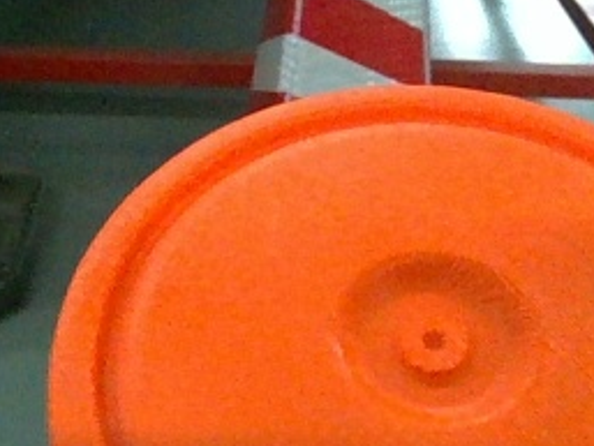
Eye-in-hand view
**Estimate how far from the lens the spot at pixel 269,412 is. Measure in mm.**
~62 mm

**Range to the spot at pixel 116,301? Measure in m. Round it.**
~0.06 m

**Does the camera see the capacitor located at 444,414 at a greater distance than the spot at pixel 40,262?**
no

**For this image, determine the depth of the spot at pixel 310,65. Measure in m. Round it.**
~0.97 m

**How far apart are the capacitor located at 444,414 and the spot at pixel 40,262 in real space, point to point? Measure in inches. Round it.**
~45 in

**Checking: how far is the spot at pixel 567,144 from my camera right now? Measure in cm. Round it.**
~7 cm

